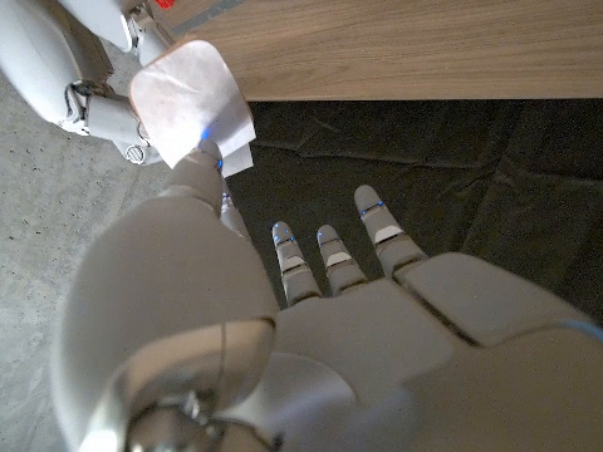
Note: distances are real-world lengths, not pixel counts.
Q: need distance the spot at [20, 332] to the spot at [485, 215]
A: 1123 millimeters
Q: Which is the more distant of the spot at [351, 240] and the spot at [288, 190]?
A: the spot at [288, 190]
Q: The spot at [485, 215] or the spot at [465, 293]: which one is nearer the camera?
A: the spot at [465, 293]
Q: Looking at this photo, what's the depth of the spot at [258, 210]?
A: 729 millimeters
Q: How far is it from the spot at [519, 180] over to the spot at [465, 293]?
A: 442 millimeters
Q: What's farther from the viewpoint: the spot at [519, 180] or the spot at [20, 332]?
A: the spot at [20, 332]
